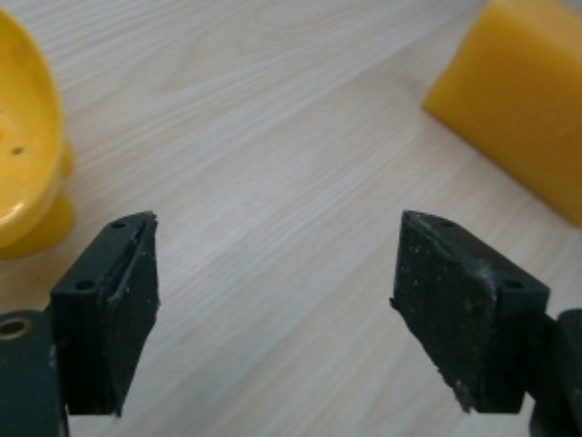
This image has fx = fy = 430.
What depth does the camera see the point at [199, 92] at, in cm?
23.5 centimeters.
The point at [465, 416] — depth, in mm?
182 millimeters.
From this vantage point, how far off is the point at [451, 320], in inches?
3.3 inches.
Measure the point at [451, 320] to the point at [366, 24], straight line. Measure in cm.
29.2 centimeters.
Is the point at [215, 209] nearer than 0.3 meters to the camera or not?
Yes.
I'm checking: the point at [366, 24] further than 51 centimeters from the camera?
No.
